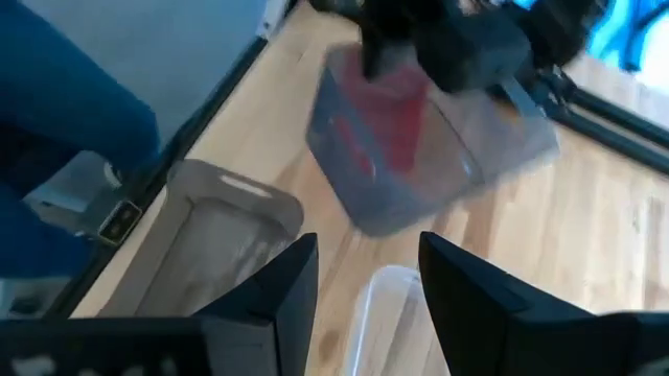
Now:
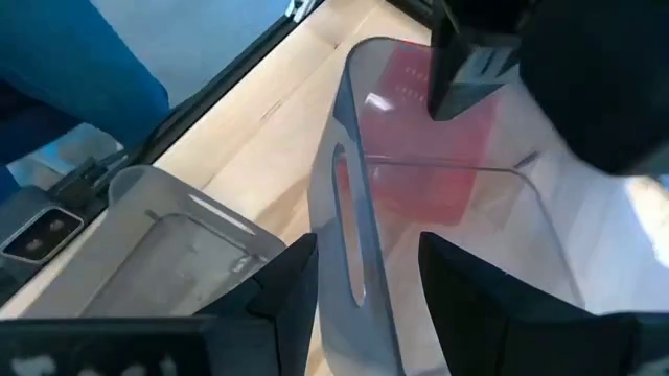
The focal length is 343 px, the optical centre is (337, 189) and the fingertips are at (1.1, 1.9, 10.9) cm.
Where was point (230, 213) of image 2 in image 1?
[252, 183]
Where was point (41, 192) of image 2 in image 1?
[111, 192]
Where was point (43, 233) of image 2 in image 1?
[120, 220]
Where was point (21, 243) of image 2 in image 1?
[109, 228]
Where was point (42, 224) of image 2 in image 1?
[120, 213]
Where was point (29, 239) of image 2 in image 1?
[113, 225]
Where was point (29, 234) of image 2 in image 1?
[113, 221]
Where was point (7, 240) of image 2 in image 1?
[102, 226]
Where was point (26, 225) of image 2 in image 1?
[111, 214]
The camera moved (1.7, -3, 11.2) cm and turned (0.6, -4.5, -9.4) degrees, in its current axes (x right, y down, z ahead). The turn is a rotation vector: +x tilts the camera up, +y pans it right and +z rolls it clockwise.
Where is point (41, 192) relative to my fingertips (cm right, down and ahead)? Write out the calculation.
Match in image 1: (111, 192)
Lens distortion: small
Corrected for the turn = (111, 192) rotated by (-0.6, 4.5, 9.4) degrees = (150, 162)
Parallax in x = 150 - 41 = 109 px
Pixels from centre = 150 - 337 = -187 px
Depth = (focal length · move right - pixels from centre · move ahead) / parallax = (343 · 1.7 - (-187) · 11.2) / 109 = (583.1 - (-2094.4)) / 109 = 2677.5 / 109 = 24.6 cm
Right of the camera ≈ -21.6 cm
Down from the camera ≈ 0.3 cm
Offset = (right, down, depth) - fingertips = (-21.6, 0.3, 24.6) - (1.1, 1.9, 10.9) = (-22.7, -1.6, 13.7) cm
Between the fingers? no
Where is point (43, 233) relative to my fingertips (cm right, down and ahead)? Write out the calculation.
Match in image 1: (120, 220)
Lens distortion: small
Corrected for the turn = (120, 220) rotated by (-0.6, 4.5, 9.4) degrees = (154, 190)
Parallax in x = 154 - 43 = 111 px
Pixels from centre = 154 - 337 = -183 px
Depth = (focal length · move right - pixels from centre · move ahead) / parallax = (343 · 1.7 - (-183) · 11.2) / 111 = (583.1 - (-2049.6)) / 111 = 2632.7 / 111 = 23.7 cm
Right of the camera ≈ -20.7 cm
Down from the camera ≈ 3.1 cm
Offset = (right, down, depth) - fingertips = (-20.7, 3.1, 23.7) - (1.1, 1.9, 10.9) = (-21.8, 1.2, 12.8) cm
Between the fingers? no
